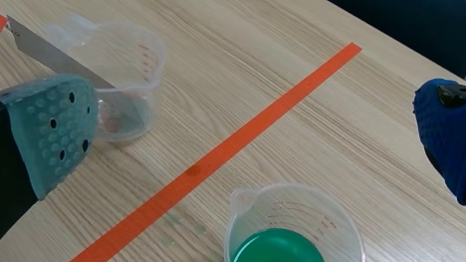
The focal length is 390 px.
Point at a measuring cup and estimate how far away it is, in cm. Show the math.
Position in the image: (122, 52)
Edges: (98, 24), (149, 129)
Apparent size = sqrt((149 - 98)^2 + (129 - 24)^2) = 117 px
True size: about 11.1 cm
Depth = focal length * true size / apparent size = 390 * 11.1 / 117 = 37.0 cm
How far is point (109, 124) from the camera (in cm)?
35.2
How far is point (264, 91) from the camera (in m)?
0.471
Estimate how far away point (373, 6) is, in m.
0.655
